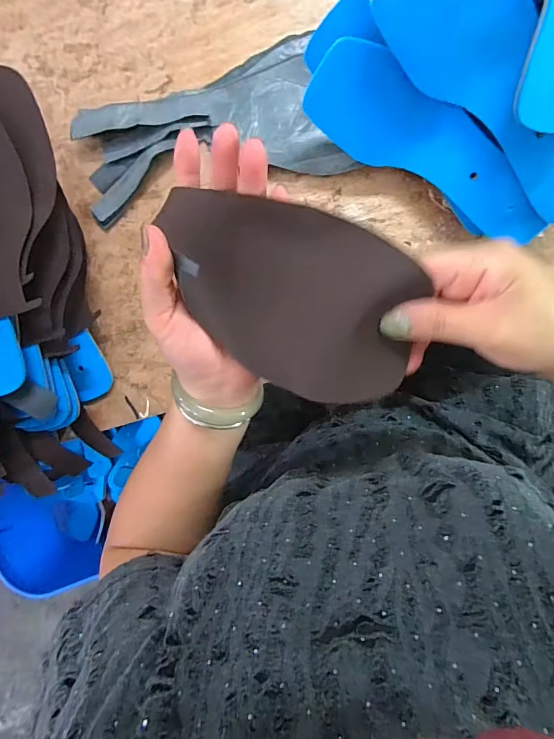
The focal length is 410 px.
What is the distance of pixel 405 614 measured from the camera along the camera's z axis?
0.214 meters

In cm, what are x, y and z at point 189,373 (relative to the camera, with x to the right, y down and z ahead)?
(-5.9, 0.3, 27.5)

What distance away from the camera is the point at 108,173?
44.2cm

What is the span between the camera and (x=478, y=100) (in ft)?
1.075

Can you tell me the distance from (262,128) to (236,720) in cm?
46.0

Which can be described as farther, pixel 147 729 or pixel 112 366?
pixel 112 366

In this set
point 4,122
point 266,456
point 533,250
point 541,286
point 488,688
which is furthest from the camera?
point 266,456

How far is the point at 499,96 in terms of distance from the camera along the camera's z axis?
0.319 metres

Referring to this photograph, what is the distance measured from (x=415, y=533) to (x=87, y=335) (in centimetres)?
35.9

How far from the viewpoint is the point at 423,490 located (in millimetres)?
273

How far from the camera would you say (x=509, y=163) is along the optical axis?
33.9 cm

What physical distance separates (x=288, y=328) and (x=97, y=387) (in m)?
0.282

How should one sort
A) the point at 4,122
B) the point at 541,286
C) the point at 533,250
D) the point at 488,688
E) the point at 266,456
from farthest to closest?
the point at 266,456 → the point at 533,250 → the point at 4,122 → the point at 541,286 → the point at 488,688

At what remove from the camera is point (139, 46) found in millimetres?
443

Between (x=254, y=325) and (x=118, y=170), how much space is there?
0.306 metres

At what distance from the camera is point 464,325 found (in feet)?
0.733

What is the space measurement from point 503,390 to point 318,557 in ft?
1.212

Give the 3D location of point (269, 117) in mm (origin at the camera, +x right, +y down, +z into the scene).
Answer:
(-8, -253, 408)

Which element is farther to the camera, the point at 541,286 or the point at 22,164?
the point at 22,164

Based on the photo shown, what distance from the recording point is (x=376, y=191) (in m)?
0.412

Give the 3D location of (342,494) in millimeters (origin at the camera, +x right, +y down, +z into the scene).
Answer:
(49, 93, 303)

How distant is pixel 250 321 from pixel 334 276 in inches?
2.36
